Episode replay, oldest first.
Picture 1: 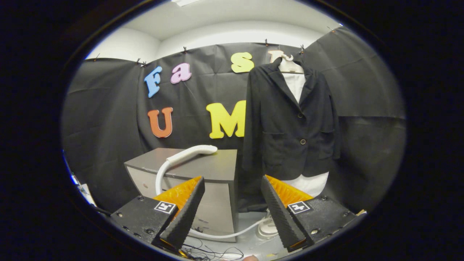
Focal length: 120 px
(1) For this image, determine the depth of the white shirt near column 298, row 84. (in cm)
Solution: 44
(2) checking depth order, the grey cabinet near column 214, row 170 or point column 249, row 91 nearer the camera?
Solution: grey cabinet near column 214, row 170
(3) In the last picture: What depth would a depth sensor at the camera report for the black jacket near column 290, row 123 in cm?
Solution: 46
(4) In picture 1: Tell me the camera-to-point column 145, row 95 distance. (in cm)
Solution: 85
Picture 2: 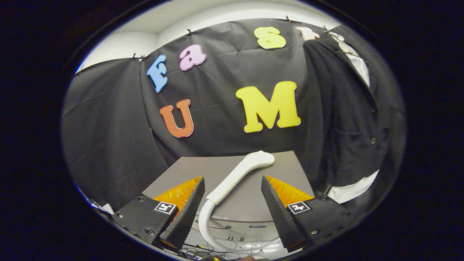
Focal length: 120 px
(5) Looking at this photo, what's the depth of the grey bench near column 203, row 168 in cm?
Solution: 40
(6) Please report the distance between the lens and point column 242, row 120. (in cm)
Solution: 73
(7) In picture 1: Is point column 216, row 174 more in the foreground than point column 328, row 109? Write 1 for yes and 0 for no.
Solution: 1
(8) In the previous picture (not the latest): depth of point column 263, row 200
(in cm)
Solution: 91
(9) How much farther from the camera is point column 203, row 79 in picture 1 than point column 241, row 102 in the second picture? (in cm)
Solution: 16
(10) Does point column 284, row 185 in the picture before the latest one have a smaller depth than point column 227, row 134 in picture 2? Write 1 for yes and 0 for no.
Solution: 1
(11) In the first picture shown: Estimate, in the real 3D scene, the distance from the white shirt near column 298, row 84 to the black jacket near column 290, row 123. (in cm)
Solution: 22
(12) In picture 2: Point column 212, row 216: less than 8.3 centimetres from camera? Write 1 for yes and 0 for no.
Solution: 0
